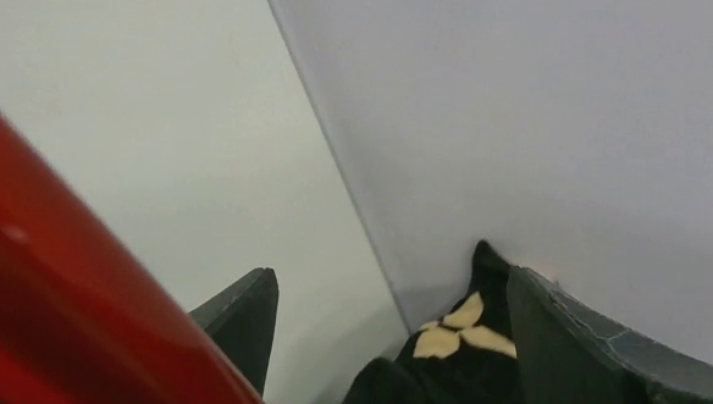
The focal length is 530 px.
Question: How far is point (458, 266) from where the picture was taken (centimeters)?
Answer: 64.4 cm.

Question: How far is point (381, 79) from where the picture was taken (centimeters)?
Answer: 62.8 cm.

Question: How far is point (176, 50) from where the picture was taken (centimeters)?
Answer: 50.5 cm.

